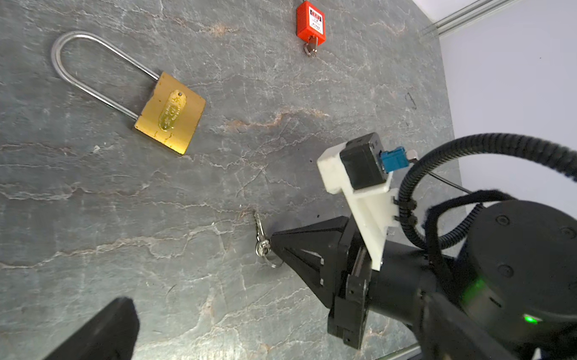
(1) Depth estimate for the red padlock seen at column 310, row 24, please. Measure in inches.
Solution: It's about 15 inches away.
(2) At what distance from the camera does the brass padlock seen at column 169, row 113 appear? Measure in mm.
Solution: It's roughly 231 millimeters from the lens.
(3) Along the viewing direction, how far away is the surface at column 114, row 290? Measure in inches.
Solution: The camera is 8 inches from the surface at column 114, row 290.
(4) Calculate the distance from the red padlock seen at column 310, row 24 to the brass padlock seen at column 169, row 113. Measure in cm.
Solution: approx 24 centimeters
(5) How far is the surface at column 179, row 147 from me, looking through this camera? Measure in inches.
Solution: Roughly 9 inches from the viewpoint.
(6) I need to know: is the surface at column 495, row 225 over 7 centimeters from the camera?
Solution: yes
